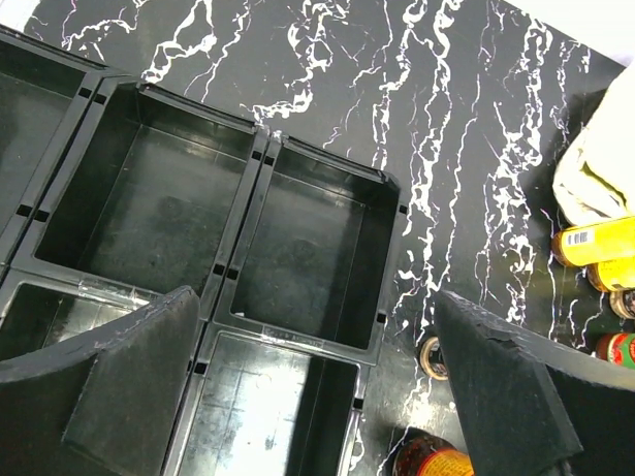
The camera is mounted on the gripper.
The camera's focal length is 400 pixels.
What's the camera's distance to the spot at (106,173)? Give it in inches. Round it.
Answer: about 12 inches
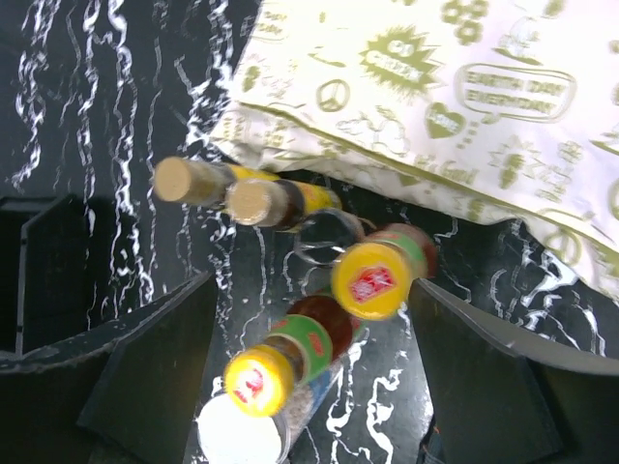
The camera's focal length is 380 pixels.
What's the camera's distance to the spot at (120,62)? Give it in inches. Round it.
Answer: about 17 inches
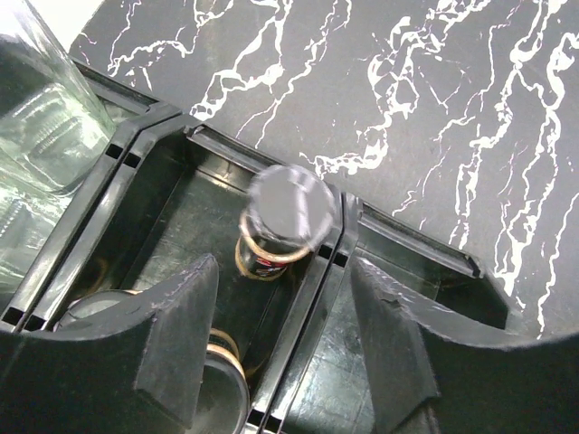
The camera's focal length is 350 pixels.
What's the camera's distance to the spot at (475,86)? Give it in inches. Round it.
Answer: about 12 inches
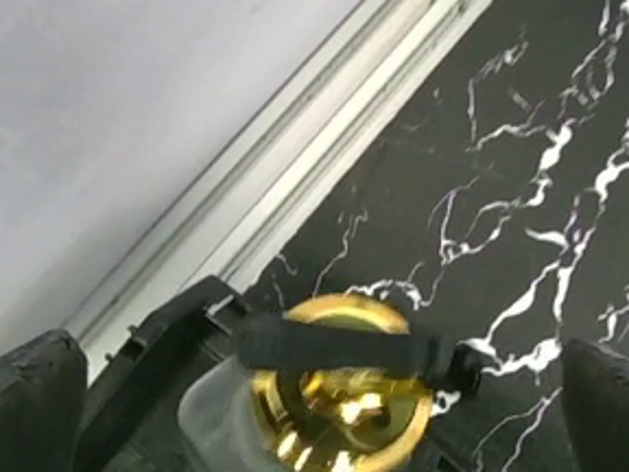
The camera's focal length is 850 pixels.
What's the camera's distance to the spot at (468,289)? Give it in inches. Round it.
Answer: about 18 inches
